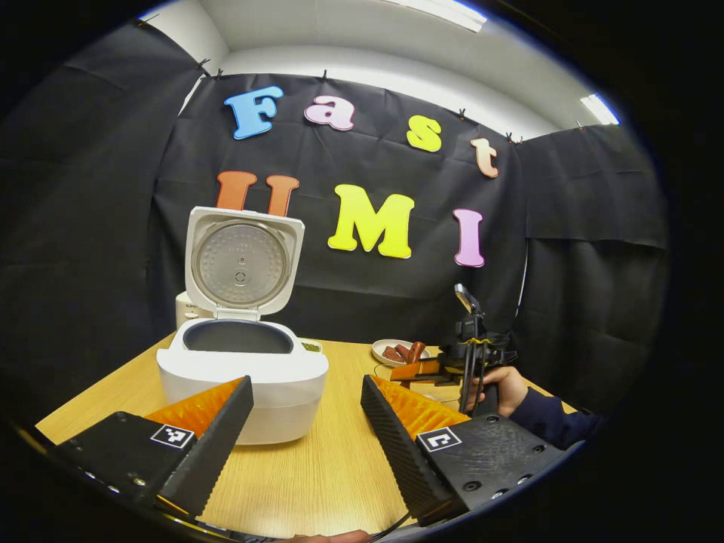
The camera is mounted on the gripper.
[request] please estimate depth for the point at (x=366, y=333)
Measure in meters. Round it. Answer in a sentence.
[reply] From the lens, the point at (x=366, y=333) is about 0.94 meters away.
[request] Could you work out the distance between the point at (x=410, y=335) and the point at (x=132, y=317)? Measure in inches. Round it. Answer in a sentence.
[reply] The segment joining the point at (x=410, y=335) and the point at (x=132, y=317) has a length of 44 inches.
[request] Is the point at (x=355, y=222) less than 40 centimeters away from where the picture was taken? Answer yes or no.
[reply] no
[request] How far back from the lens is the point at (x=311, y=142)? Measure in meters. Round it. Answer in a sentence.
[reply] In camera coordinates, the point at (x=311, y=142) has a depth of 0.85 meters.
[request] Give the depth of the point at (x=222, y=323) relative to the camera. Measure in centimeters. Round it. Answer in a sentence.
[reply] The point at (x=222, y=323) lies at roughly 39 centimeters from the camera.
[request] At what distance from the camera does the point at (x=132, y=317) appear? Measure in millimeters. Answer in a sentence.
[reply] The depth of the point at (x=132, y=317) is 536 millimeters.
